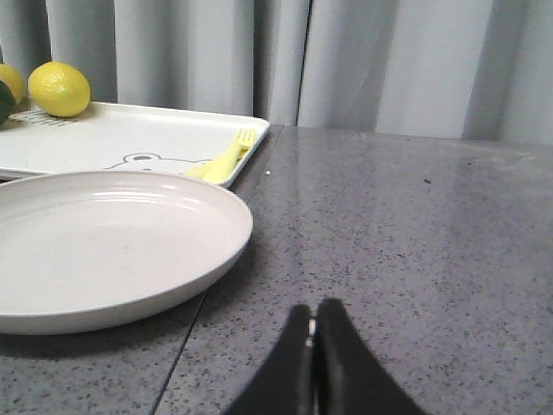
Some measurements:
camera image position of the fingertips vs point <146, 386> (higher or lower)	higher
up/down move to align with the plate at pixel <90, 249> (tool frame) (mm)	75 down
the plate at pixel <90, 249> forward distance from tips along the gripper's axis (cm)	20.5
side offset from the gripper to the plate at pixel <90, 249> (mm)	146 to the left
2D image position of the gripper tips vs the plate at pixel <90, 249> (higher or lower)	lower
